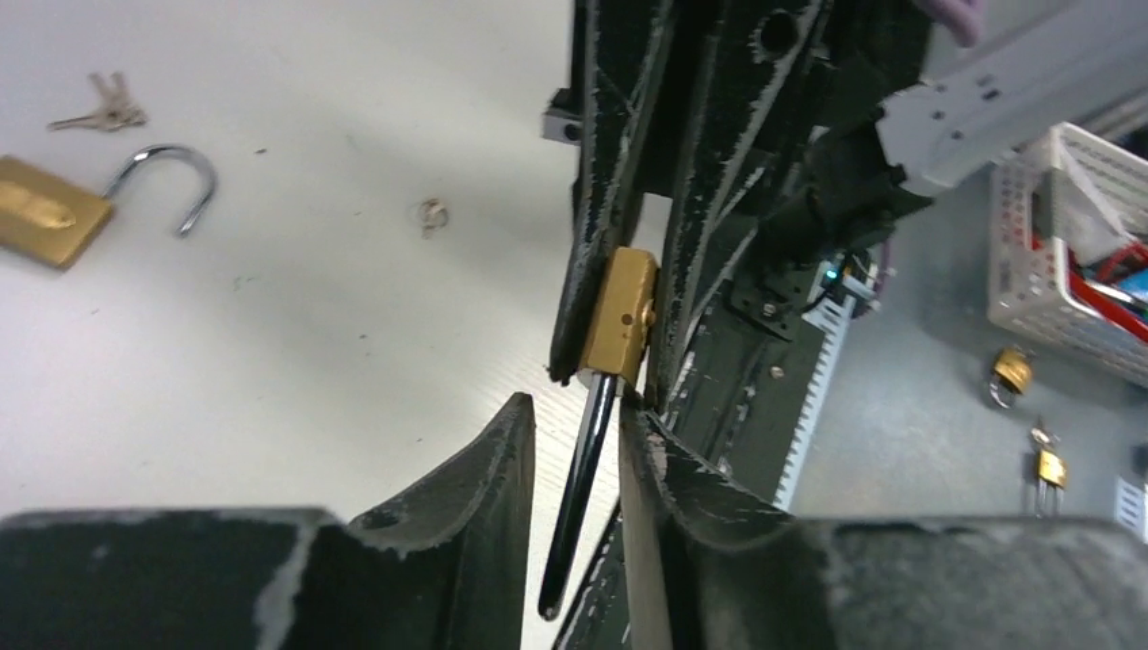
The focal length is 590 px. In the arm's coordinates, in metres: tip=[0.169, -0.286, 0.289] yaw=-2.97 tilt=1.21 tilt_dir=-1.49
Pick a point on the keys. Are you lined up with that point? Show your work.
Keys: at (103, 110)
Spot straight below the gripper: (575, 399)
Error right in the image ≈ -0.271 m
Error up in the image ≈ 0.241 m
Image right, in the arm's axes = (cos(yaw), sin(yaw)) = (cos(-2.97), sin(-2.97)) = (-0.985, -0.171)
Image up, in the arm's axes = (-sin(yaw), cos(yaw)) = (0.171, -0.985)
Move = error right × image right + error up × image up = -0.271 × (-0.985, -0.171) + 0.241 × (0.171, -0.985) = (0.308, -0.191) m
Goal = tip + move = (0.169, -0.286) + (0.308, -0.191) = (0.477, -0.477) m
Length of the move = √(0.308² + (-0.191)²) = 0.362 m
Lined up (within 0.02 m)? 0.362 ≥ 0.02, so no
